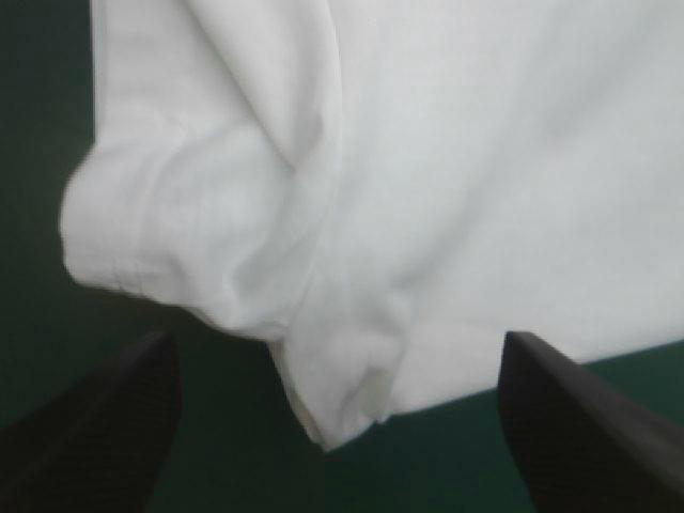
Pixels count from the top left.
Input: Need depth of the T-shirt near (480, 160) from the camera.
Output: 0.160 metres from the camera.
Input: Need depth of the teal-green cover near (33, 160) from the camera.
Output: 0.158 metres from the camera.
Input: Need depth of pixel (677, 117) from the camera.
Output: 0.158 metres from the camera.
Input: Need depth of pixel (649, 342) from the camera.
Output: 0.179 metres from the camera.
Input: Need depth of pixel (468, 139) from the camera.
Output: 0.159 metres from the camera.
Input: Need depth of pixel (488, 136) from the camera.
Output: 0.159 metres from the camera.
Input: What is the distance between the camera and pixel (103, 229)?
Output: About 0.158 metres from the camera.
Input: Pixel (298, 293) is how far from the camera?
Output: Roughly 0.165 metres.
